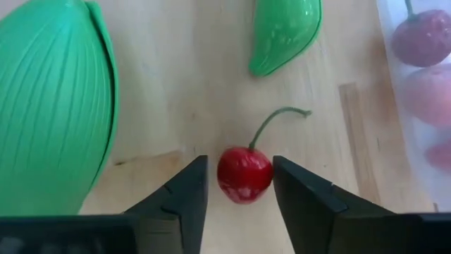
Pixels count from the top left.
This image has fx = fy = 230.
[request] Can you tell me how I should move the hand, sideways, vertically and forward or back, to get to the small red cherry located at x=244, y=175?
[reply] left 0.2 centimetres, then down 0.0 centimetres, then back 0.7 centimetres
